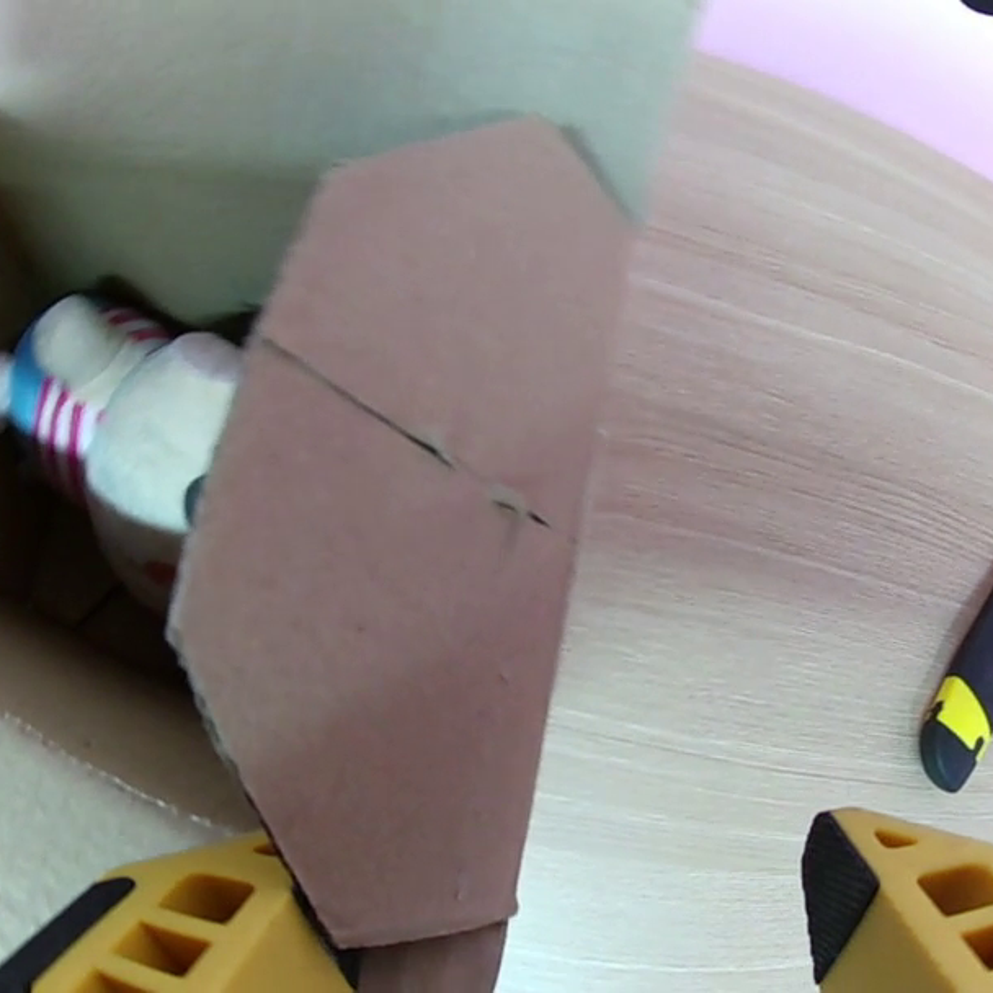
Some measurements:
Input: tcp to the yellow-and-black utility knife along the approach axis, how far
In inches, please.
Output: 6.4 inches
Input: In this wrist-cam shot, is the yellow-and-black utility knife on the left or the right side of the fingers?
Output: right
